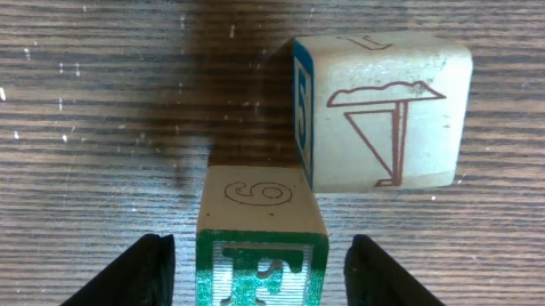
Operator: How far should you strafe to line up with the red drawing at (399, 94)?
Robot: The TCP must translate sideways to align with the red drawing at (399, 94), by 0.030 meters right.
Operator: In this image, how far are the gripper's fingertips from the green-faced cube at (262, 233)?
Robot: The green-faced cube at (262, 233) lies roughly 0.017 meters from the fingertips.
